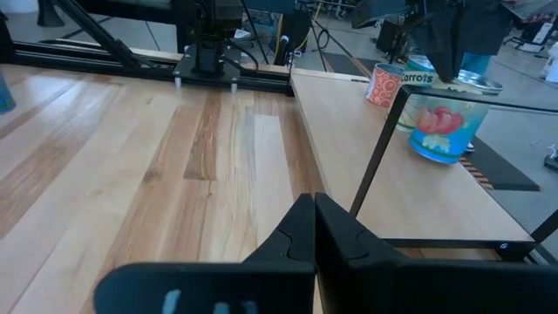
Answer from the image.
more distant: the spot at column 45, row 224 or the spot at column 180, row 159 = spot at column 180, row 159
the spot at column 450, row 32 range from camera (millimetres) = 294
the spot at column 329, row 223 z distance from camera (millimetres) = 76
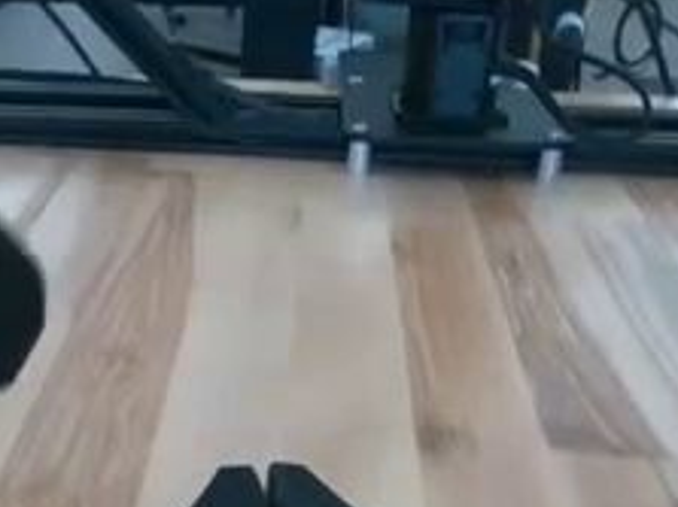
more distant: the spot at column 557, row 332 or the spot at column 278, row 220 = spot at column 278, row 220
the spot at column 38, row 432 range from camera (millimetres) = 322
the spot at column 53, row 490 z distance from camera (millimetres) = 293
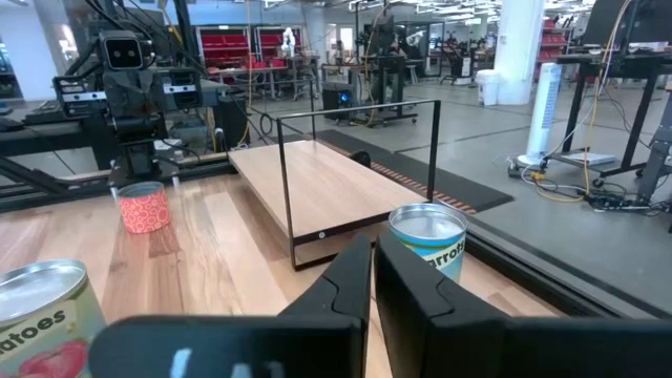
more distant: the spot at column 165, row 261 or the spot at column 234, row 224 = spot at column 234, row 224
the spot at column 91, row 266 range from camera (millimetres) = 424
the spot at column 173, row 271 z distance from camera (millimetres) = 410
